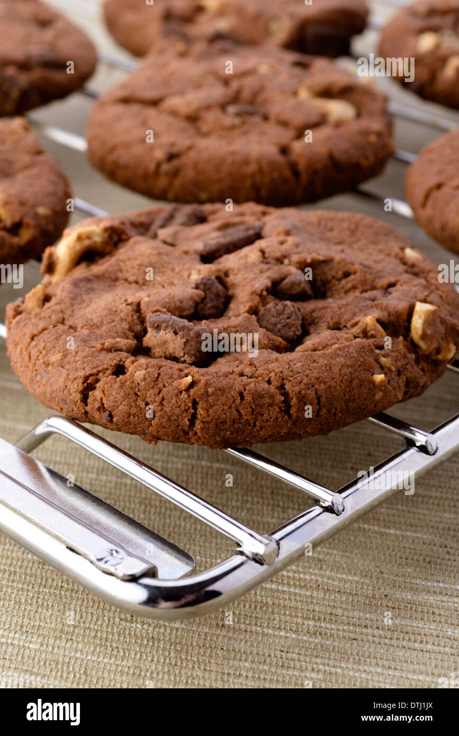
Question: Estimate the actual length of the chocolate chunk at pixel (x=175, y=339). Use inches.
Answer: 0.5 inches.

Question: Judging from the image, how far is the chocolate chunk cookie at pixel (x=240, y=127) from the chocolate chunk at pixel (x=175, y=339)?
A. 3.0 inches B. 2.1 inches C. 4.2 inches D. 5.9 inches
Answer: C.

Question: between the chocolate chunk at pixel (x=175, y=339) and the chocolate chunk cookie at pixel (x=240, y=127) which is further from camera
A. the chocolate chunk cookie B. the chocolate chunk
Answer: A.

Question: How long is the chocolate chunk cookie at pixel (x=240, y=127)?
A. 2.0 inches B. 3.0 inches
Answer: B.

